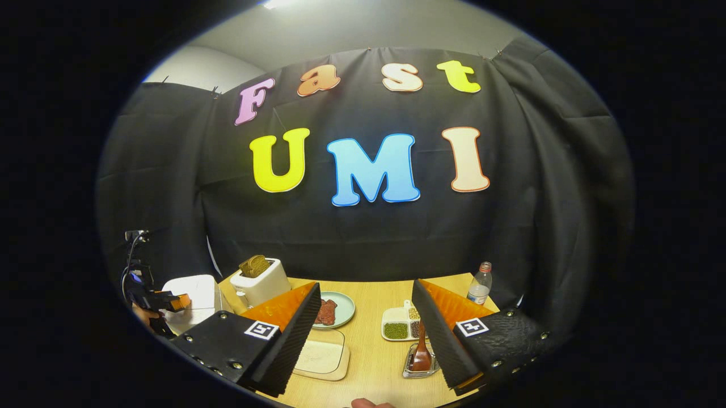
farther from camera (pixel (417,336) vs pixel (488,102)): Pixel (488,102)
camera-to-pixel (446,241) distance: 0.678 m
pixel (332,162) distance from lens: 0.693 m
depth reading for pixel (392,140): 0.666 m
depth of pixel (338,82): 0.648 m
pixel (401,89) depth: 0.637 m
